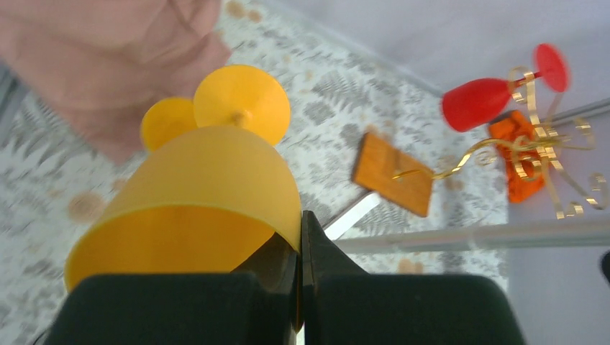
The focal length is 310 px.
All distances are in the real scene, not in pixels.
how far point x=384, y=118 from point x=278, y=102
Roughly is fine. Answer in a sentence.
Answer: As the crow flies, point x=384, y=118 to point x=278, y=102 is 55 cm.
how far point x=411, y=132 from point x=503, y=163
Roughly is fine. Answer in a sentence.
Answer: As the crow flies, point x=411, y=132 to point x=503, y=163 is 37 cm.
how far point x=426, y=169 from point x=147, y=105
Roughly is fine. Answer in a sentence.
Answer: As the crow flies, point x=426, y=169 to point x=147, y=105 is 61 cm.
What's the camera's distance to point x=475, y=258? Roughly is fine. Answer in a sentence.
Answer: Point x=475, y=258 sits 79 cm from the camera.
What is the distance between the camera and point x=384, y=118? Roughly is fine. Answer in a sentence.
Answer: The depth of point x=384, y=118 is 74 cm.
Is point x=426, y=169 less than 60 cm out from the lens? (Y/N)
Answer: N
